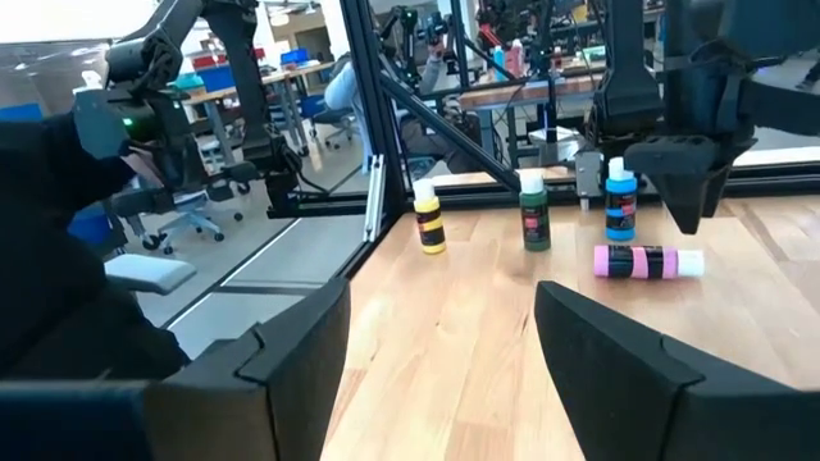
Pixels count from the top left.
**Is the white cap @ (689,256) further left than the gripper is?**
No.

**In the approach direction, what's the distance between the fingertips and the pink paint bottle @ (622,261)? No need to be exact.**
12 inches.

**How far left/right must the TCP travel to sit in line with the pink paint bottle @ (622,261)? No need to be exact.**
Right by 8 inches.

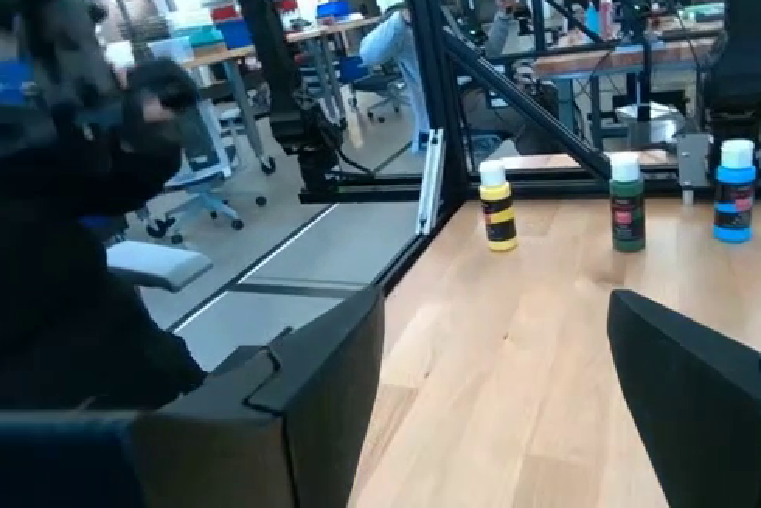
**Is the white cap @ (623,159) further left than the gripper is?**
No.

**In the approach direction, what's the distance between the fingertips and the white cap @ (623,159)? No need to be exact.**
16 inches.

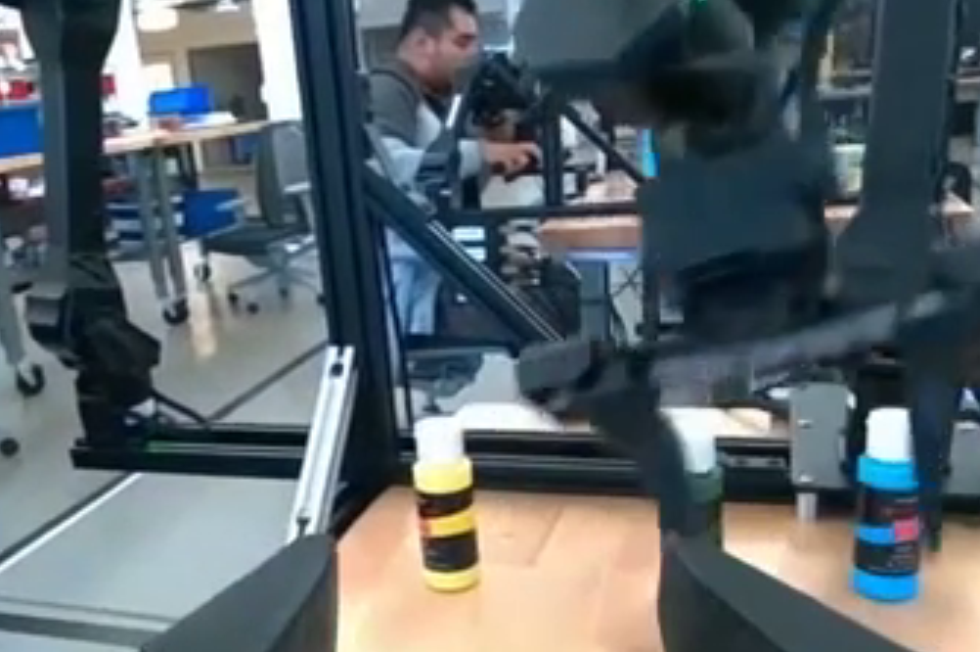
**In the approach direction, what's the distance between the fingertips and the yellow bottle? No need to be exact.**
16 inches.

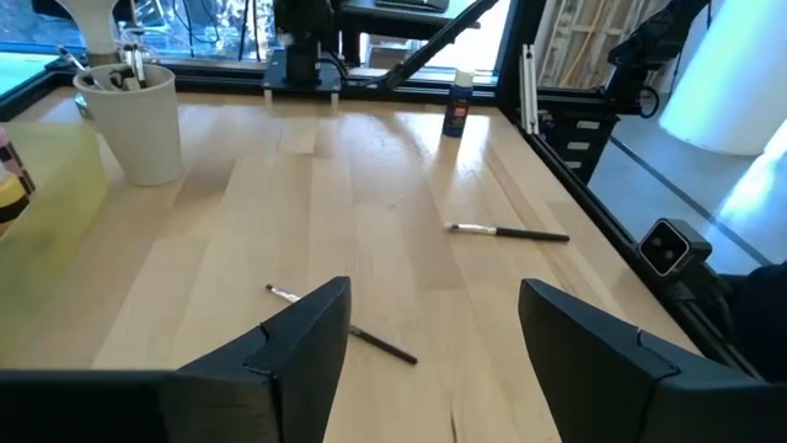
**In the approach direction, what's the distance between the fingertips and the cup? No need to be exact.**
11 inches.

